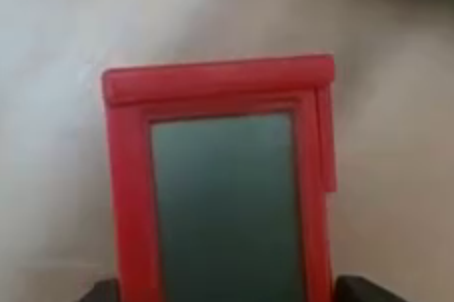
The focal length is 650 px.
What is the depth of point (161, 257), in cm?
9.9
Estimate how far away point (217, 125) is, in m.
0.10
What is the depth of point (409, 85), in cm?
11.6
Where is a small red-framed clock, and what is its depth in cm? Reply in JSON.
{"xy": [221, 135], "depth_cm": 9.9}
